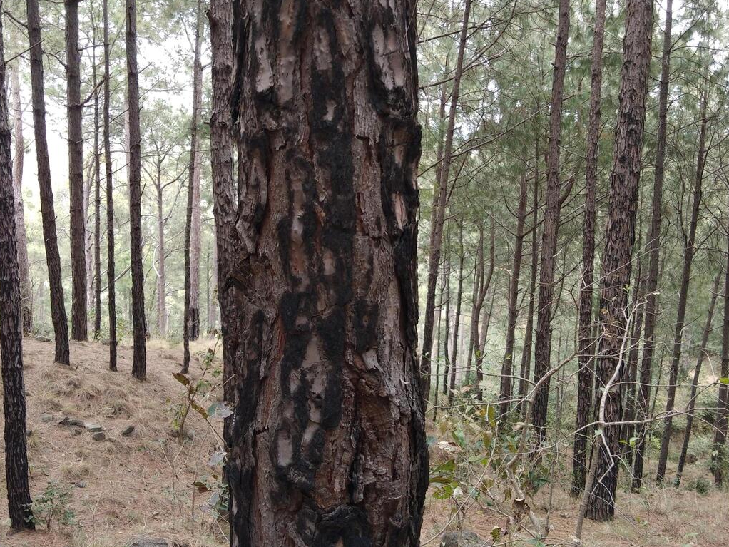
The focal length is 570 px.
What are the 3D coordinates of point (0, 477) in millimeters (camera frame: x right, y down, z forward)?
(-3810, 2133, 5896)

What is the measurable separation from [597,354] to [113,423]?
6980 millimetres

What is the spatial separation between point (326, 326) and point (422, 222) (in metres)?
15.1

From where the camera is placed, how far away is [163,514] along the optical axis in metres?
5.73

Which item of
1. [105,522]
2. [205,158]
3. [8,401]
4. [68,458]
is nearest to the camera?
[8,401]

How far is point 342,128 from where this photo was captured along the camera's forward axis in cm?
115

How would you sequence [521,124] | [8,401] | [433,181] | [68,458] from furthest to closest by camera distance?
1. [433,181]
2. [521,124]
3. [68,458]
4. [8,401]

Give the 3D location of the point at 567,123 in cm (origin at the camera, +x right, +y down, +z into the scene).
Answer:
(378, -280, 1065)

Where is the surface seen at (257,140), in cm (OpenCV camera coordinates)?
(-23, -28, 119)

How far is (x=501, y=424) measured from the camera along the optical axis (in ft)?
20.6

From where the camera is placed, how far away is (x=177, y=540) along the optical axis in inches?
184

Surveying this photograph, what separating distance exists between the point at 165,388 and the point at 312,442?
886cm

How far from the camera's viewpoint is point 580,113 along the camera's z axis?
10.8 meters

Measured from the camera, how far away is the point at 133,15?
7670 mm

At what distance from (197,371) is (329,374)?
10163 mm

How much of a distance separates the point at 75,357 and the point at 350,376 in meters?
9.50

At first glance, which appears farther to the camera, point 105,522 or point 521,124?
point 521,124

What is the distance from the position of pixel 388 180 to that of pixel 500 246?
16.0m

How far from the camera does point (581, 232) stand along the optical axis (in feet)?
45.4

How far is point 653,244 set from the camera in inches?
410

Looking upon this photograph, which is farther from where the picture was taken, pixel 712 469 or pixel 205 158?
pixel 205 158

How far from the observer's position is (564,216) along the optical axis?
12.8m

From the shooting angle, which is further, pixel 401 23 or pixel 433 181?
pixel 433 181
